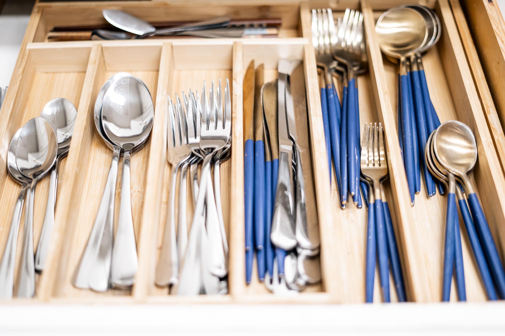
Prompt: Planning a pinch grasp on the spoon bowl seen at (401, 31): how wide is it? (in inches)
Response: Just about 2.0 inches.

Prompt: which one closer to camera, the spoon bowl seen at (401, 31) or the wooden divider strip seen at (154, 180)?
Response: The wooden divider strip is closest.

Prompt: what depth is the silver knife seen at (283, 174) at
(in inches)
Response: The camera is 17.0 inches from the silver knife seen at (283, 174).

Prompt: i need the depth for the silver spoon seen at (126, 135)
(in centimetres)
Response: It's roughly 46.3 centimetres from the lens.

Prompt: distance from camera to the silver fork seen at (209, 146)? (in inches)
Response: Maybe 17.7 inches.

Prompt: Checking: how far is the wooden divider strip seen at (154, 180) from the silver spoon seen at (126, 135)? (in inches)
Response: Estimated: 2.6 inches.

